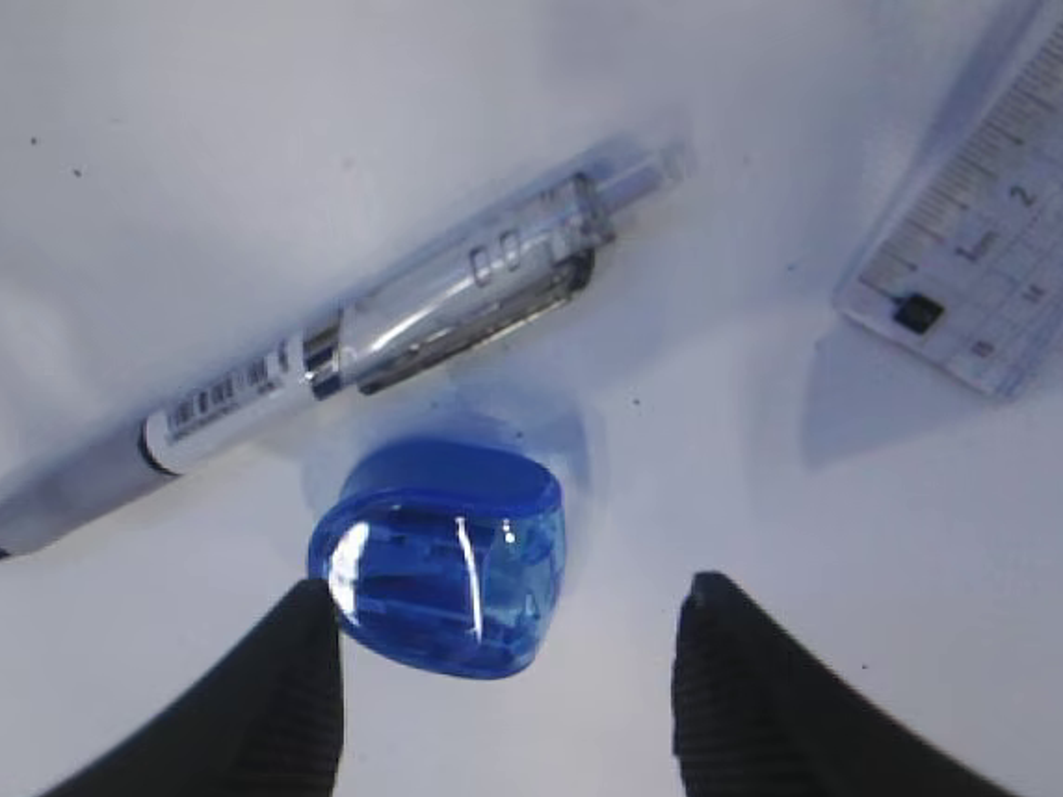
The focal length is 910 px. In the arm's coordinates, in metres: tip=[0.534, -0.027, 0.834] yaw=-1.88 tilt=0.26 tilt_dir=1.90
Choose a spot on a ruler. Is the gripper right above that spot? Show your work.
Ruler: pixel (978, 283)
Going straight down, the gripper lands at: (529, 494)
Gap right in the picture: about 0.060 m
Gap up in the picture: about 0.034 m
Picture right, in the arm's axes = (cos(yaw), sin(yaw)) = (cos(-1.88), sin(-1.88)) = (-0.304, -0.953)
Picture up, in the arm's axes = (-sin(yaw), cos(yaw)) = (0.953, -0.304)
Move = gap right * picture right + gap up * picture up = 0.060 * (-0.304, -0.953) + 0.034 * (0.953, -0.304) = (0.014, -0.068) m
Target = tip + move = (0.534, -0.027) + (0.014, -0.068) = (0.548, -0.095) m
Distance to move = sqrt(0.014^2 + (-0.068)^2) = 0.069 m
Lined up (within 0.02 m)? 0.069 >= 0.02, so no
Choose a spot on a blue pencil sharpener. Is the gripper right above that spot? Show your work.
Blue pencil sharpener: pixel (437, 552)
Going straight down, the gripper lands at: (529, 494)
Gap right in the picture: about -0.013 m
Gap up in the picture: about -0.011 m
Picture right, in the arm's axes = (cos(yaw), sin(yaw)) = (cos(-1.88), sin(-1.88)) = (-0.304, -0.953)
Picture up, in the arm's axes = (-sin(yaw), cos(yaw)) = (0.953, -0.304)
Move = gap right * picture right + gap up * picture up = -0.013 * (-0.304, -0.953) + (-0.011) * (0.953, -0.304) = (-0.007, 0.016) m
Target = tip + move = (0.534, -0.027) + (-0.007, 0.016) = (0.527, -0.011) m
Distance to move = sqrt((-0.007)^2 + 0.016^2) = 0.017 m
Lined up (within 0.02 m)? 0.017 < 0.02, so yes
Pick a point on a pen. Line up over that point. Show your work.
Pen: pixel (524, 259)
Going straight down, the gripper lands at: (529, 494)
Gap right in the picture: about -0.003 m
Gap up in the picture: about 0.035 m
Picture right, in the arm's axes = (cos(yaw), sin(yaw)) = (cos(-1.88), sin(-1.88)) = (-0.304, -0.953)
Picture up, in the arm's axes = (-sin(yaw), cos(yaw)) = (0.953, -0.304)
Move = gap right * picture right + gap up * picture up = -0.003 * (-0.304, -0.953) + 0.035 * (0.953, -0.304) = (0.034, -0.008) m
Target = tip + move = (0.534, -0.027) + (0.034, -0.008) = (0.568, -0.035) m
Distance to move = sqrt(0.034^2 + (-0.008)^2) = 0.035 m
Lined up to begin with (within 0.02 m)? 0.035 >= 0.02, so no
